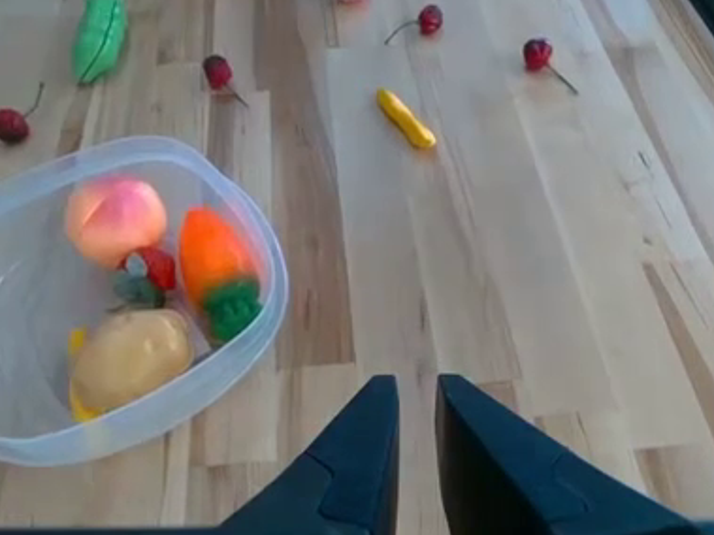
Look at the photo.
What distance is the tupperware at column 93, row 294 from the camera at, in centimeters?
35.5 cm
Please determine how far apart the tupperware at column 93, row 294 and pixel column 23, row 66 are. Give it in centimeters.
23.5 cm
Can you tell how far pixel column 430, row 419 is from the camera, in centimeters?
31.4 cm
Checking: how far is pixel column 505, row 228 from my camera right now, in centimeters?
38.6 cm
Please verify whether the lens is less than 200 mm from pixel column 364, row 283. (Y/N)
N
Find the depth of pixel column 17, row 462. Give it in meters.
0.285 m
